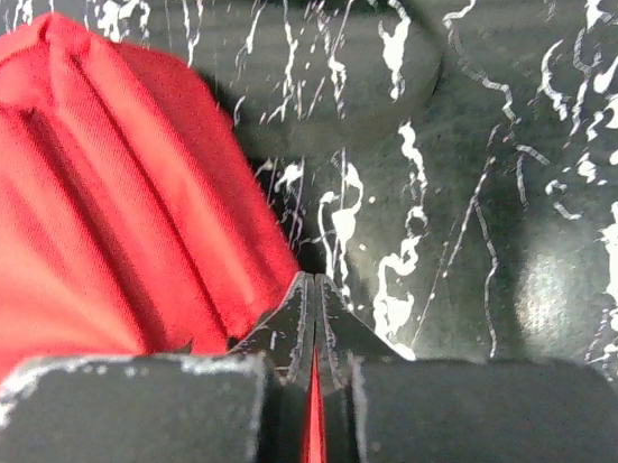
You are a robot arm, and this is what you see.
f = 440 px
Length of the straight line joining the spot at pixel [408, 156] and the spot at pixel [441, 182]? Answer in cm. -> Somewhere around 2.4cm.
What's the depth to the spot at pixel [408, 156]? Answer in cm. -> Approximately 25.5cm.
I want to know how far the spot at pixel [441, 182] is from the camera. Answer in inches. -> 9.8in.
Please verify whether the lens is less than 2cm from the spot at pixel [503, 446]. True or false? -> False
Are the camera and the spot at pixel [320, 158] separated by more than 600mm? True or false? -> False
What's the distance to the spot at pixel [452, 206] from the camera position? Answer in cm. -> The spot at pixel [452, 206] sits about 24.6cm away.
